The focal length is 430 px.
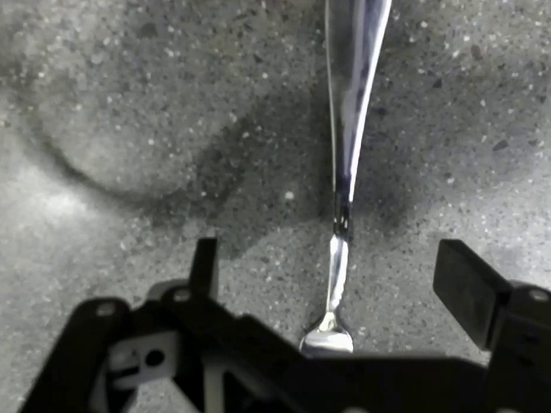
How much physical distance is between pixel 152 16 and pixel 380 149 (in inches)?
3.49

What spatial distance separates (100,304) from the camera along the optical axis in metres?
0.107

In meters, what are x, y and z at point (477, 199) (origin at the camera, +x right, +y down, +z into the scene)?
(0.076, -0.003, 0.169)

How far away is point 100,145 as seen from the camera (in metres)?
0.148

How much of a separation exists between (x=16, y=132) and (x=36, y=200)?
0.083 ft

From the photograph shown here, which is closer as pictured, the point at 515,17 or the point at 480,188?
the point at 515,17

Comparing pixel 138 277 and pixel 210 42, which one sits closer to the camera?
pixel 210 42

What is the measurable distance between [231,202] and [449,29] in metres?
0.092

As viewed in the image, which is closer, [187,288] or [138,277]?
[187,288]

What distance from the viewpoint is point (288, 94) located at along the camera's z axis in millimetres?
147

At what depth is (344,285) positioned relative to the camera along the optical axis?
0.179 meters

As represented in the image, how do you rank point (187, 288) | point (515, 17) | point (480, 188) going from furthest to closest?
point (480, 188) > point (515, 17) > point (187, 288)

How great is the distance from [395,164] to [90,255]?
12.0 cm

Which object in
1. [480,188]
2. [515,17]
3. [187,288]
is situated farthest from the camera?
[480,188]

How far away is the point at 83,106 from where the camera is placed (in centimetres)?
14.3

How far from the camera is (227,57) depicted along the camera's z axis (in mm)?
141

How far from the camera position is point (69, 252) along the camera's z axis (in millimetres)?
163

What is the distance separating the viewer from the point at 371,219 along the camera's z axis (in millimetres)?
169

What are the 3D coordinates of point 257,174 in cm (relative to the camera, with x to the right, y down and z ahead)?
(-0.7, -1.1, 15.7)

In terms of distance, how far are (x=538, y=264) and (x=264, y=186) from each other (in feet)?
0.382

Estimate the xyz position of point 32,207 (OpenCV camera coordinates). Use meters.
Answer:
(-0.090, 0.001, 0.155)

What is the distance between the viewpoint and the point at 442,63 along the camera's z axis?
0.488 feet
